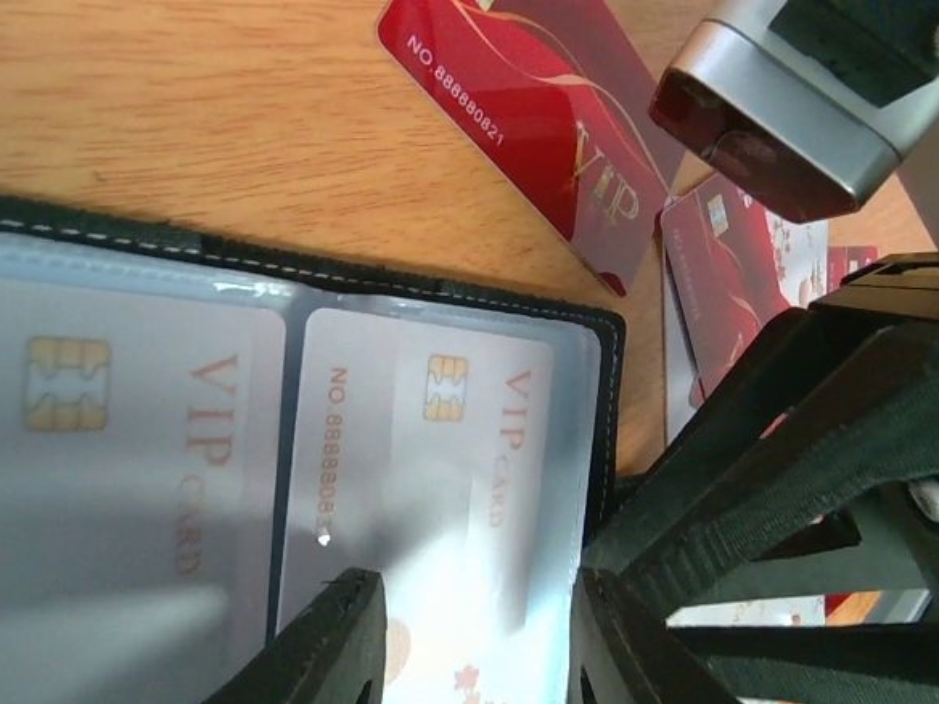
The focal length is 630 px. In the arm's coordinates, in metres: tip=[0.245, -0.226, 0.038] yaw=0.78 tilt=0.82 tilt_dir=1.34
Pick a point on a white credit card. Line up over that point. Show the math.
White credit card: pixel (420, 441)
Going straight down, the gripper lands at: (400, 567)
Gap right in the picture ≈ 0.004 m
Gap up in the picture ≈ 0.023 m
Picture right, in the arm's axes = (cos(yaw), sin(yaw)) = (cos(0.78), sin(0.78)) = (0.711, 0.703)
Picture up, in the arm's axes = (-sin(yaw), cos(yaw)) = (-0.703, 0.711)
Move = gap right × picture right + gap up × picture up = 0.004 × (0.711, 0.703) + 0.023 × (-0.703, 0.711) = (-0.013, 0.019) m
New position = tip + move = (0.245, -0.226) + (-0.013, 0.019) = (0.232, -0.207) m
Length of the move = √((-0.013)² + 0.019²) = 0.023 m
Lined up before the move (within 0.02 m)? 0.023 ≥ 0.02, so no
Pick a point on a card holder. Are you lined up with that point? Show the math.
Card holder: pixel (216, 425)
Going straight down, the gripper lands at: (400, 567)
Gap right in the picture ≈ -0.031 m
Gap up in the picture ≈ 0.028 m
Picture right, in the arm's axes = (cos(yaw), sin(yaw)) = (cos(0.78), sin(0.78)) = (0.711, 0.703)
Picture up, in the arm's axes = (-sin(yaw), cos(yaw)) = (-0.703, 0.711)
Move = gap right × picture right + gap up × picture up = -0.031 × (0.711, 0.703) + 0.028 × (-0.703, 0.711) = (-0.042, -0.002) m
New position = tip + move = (0.245, -0.226) + (-0.042, -0.002) = (0.203, -0.228) m
Length of the move = √((-0.042)² + (-0.002)²) = 0.042 m
Lined up (within 0.02 m)? 0.042 ≥ 0.02, so no
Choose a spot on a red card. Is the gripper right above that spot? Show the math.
Red card: pixel (545, 84)
Going straight down, the gripper lands at: (400, 567)
Gap right in the picture ≈ 0.041 m
Gap up in the picture ≈ 0.096 m
Picture right, in the arm's axes = (cos(yaw), sin(yaw)) = (cos(0.78), sin(0.78)) = (0.711, 0.703)
Picture up, in the arm's axes = (-sin(yaw), cos(yaw)) = (-0.703, 0.711)
Move = gap right × picture right + gap up × picture up = 0.041 × (0.711, 0.703) + 0.096 × (-0.703, 0.711) = (-0.038, 0.097) m
New position = tip + move = (0.245, -0.226) + (-0.038, 0.097) = (0.207, -0.129) m
Length of the move = √((-0.038)² + 0.097²) = 0.104 m
Lined up (within 0.02 m)? 0.104 ≥ 0.02, so no
